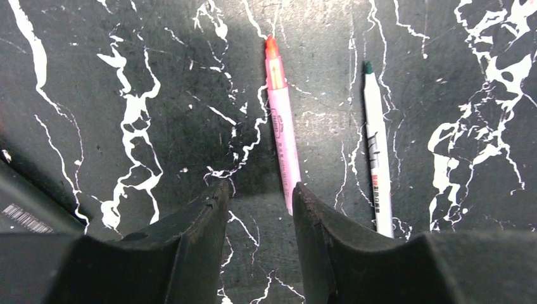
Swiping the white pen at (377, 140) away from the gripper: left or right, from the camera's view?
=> right
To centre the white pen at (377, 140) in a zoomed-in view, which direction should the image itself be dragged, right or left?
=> left
